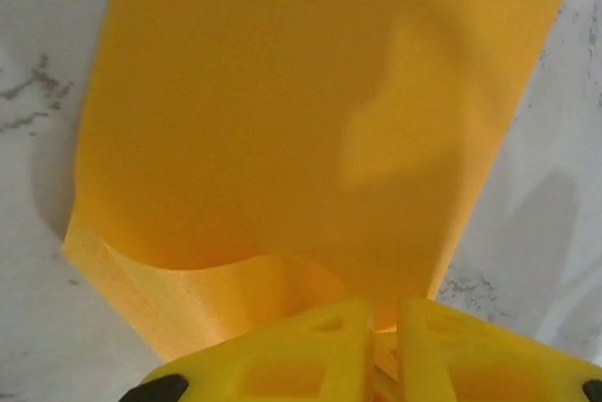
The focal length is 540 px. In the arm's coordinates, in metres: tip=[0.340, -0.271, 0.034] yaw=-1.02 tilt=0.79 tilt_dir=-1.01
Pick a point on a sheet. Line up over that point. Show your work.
Sheet: pixel (328, 66)
Spot straight below the gripper: (318, 272)
Gap right in the picture ≈ 0.008 m
Gap up in the picture ≈ 0.041 m
Picture right, in the arm's axes = (cos(yaw), sin(yaw)) = (cos(-1.02), sin(-1.02)) = (0.523, -0.852)
Picture up, in the arm's axes = (-sin(yaw), cos(yaw)) = (0.852, 0.523)
Move = gap right × picture right + gap up × picture up = 0.008 × (0.523, -0.852) + 0.041 × (0.852, 0.523) = (0.039, 0.015) m
Target = tip + move = (0.340, -0.271) + (0.039, 0.015) = (0.379, -0.256) m
Distance to move = √(0.039² + 0.015²) = 0.042 m
Lined up already (within 0.02 m)? 0.042 ≥ 0.02, so no
